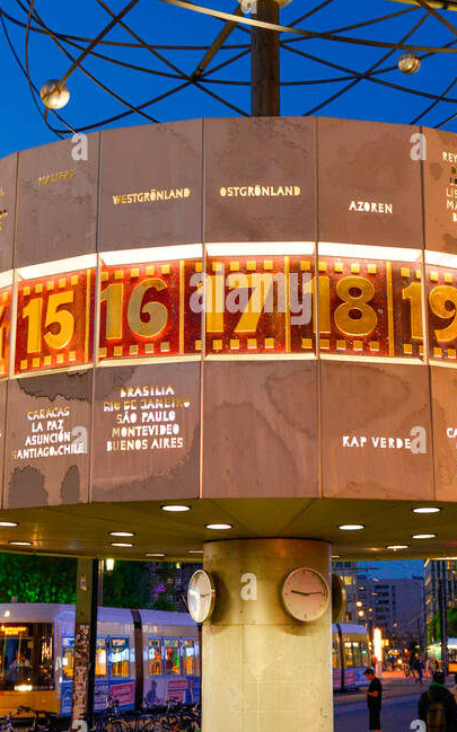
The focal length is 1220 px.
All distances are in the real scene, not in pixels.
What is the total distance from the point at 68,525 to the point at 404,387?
15.1 ft

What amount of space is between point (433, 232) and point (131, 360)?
3.42m

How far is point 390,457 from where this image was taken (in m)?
12.1

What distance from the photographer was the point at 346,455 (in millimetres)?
12043

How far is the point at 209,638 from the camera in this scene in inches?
552

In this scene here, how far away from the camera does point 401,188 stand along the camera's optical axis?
1273 centimetres

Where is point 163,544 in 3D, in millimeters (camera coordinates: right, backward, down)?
(-932, -17498, 2541)

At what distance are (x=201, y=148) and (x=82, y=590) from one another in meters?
17.8

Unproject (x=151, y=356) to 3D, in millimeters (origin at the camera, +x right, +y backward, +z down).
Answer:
(-777, -12414, -93)

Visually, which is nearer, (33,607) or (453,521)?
(453,521)

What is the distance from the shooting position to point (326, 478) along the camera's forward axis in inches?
469

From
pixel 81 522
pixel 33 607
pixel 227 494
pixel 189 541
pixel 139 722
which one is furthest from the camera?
pixel 33 607

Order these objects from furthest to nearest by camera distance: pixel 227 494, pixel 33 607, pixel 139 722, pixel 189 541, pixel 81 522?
1. pixel 33 607
2. pixel 139 722
3. pixel 189 541
4. pixel 81 522
5. pixel 227 494

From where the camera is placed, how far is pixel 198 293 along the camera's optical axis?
1240 cm

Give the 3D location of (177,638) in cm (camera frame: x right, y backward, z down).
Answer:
(-193, -4683, 1041)

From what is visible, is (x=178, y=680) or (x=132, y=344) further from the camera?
(x=178, y=680)

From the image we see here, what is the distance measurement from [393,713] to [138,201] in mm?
43691

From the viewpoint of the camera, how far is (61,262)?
13.0 meters

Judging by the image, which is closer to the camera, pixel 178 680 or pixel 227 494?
pixel 227 494

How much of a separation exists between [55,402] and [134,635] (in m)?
31.4

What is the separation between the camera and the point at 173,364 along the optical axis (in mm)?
12310

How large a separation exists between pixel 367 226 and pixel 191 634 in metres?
38.0

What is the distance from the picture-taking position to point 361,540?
55.6ft
